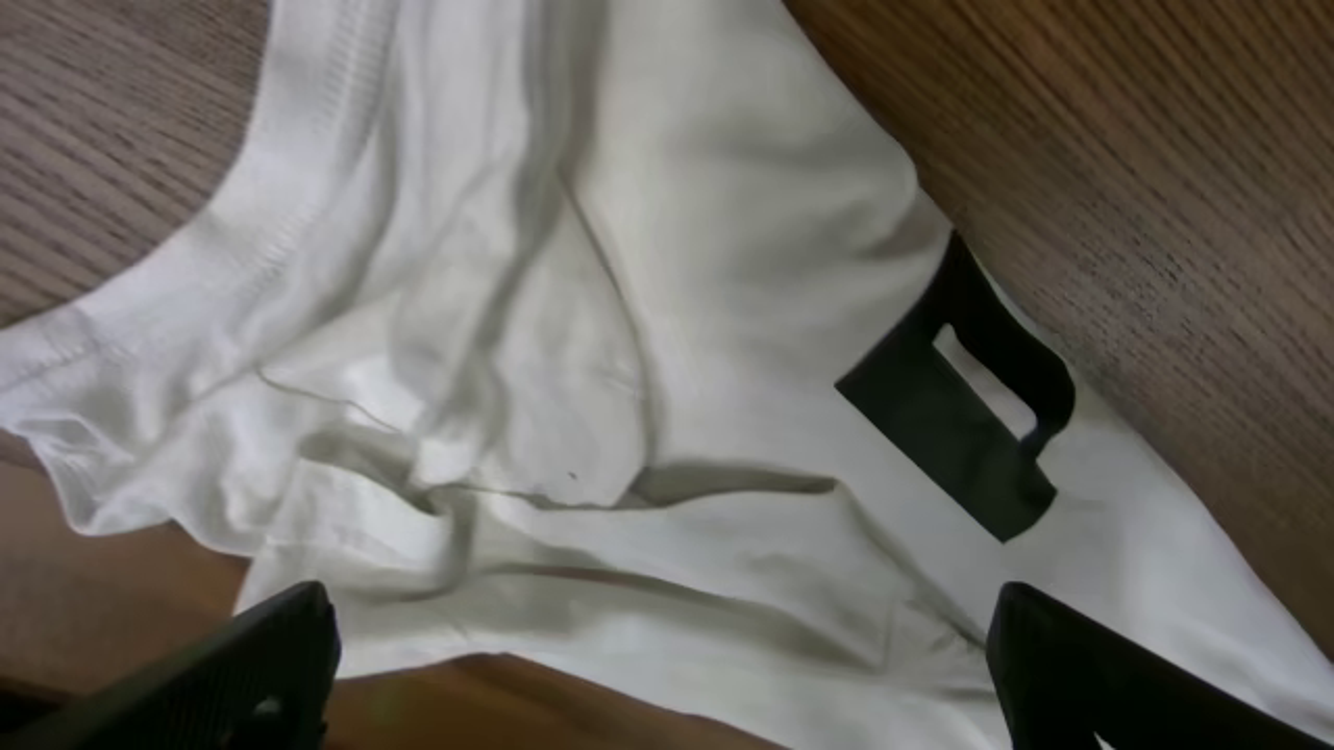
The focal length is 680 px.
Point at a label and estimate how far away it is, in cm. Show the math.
Position in the image: (964, 396)
Endpoints: (915, 461), (1033, 337)
Size in pixels = √((1033 - 915)² + (461 - 337)²) = 171 px
Physical size ≈ 4.8 cm
Depth = focal length × physical size / size in pixels = 680 × 4.8 / 171 = 19.1 cm
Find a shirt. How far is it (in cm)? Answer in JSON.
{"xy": [522, 313], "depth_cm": 16.6}
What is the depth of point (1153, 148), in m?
0.155
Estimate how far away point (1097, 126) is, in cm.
15.1
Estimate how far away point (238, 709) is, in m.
0.074
